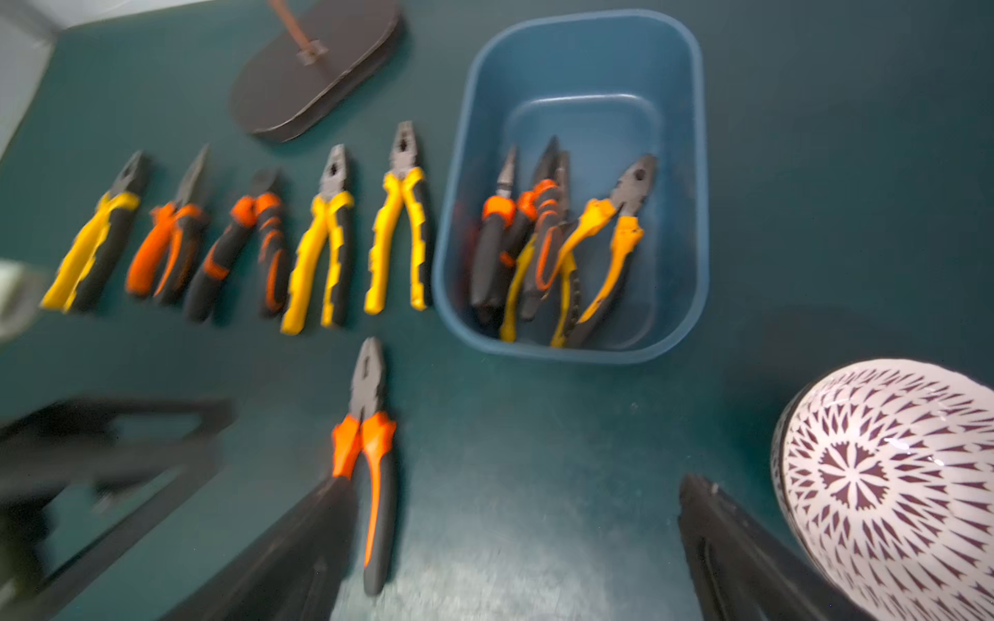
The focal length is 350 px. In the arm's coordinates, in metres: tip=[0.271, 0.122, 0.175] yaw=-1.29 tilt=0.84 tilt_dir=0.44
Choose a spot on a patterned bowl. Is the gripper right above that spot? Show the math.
Patterned bowl: pixel (887, 483)
Where the gripper would land: (548, 469)
Offset right in the picture ≈ 0.182 m
Offset up in the picture ≈ -0.003 m
Picture right, in the arm's axes = (cos(yaw), sin(yaw)) = (cos(-1.29), sin(-1.29)) = (0.277, -0.961)
Picture up, in the arm's axes = (-sin(yaw), cos(yaw)) = (0.961, 0.277)
Move = offset right * picture right + offset up * picture up = 0.182 * (0.277, -0.961) + (-0.003) * (0.961, 0.277) = (0.048, -0.176) m
New position = tip + move = (0.271, 0.122) + (0.048, -0.176) = (0.319, -0.054) m
Distance to move = sqrt(0.048^2 + (-0.176)^2) = 0.182 m
Lined up (within 0.02 m)? 0.182 >= 0.02, so no
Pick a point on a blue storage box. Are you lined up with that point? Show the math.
Blue storage box: pixel (591, 80)
Where the gripper would land: (548, 469)
Offset right in the picture ≈ 0.051 m
Offset up in the picture ≈ 0.306 m
Picture right, in the arm's axes = (cos(yaw), sin(yaw)) = (cos(-1.29), sin(-1.29)) = (0.277, -0.961)
Picture up, in the arm's axes = (-sin(yaw), cos(yaw)) = (0.961, 0.277)
Move = offset right * picture right + offset up * picture up = 0.051 * (0.277, -0.961) + 0.306 * (0.961, 0.277) = (0.308, 0.036) m
New position = tip + move = (0.271, 0.122) + (0.308, 0.036) = (0.579, 0.158) m
Distance to move = sqrt(0.308^2 + 0.036^2) = 0.310 m
Lined up (within 0.02 m)? 0.310 >= 0.02, so no
